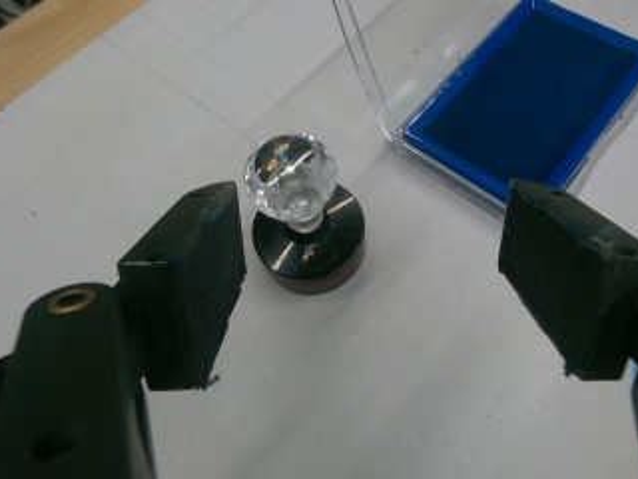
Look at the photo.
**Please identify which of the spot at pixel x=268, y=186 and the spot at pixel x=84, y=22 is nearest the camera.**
spot at pixel x=268, y=186

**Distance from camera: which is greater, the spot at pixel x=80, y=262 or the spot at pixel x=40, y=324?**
spot at pixel x=80, y=262

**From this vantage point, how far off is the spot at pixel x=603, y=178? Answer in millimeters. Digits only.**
216

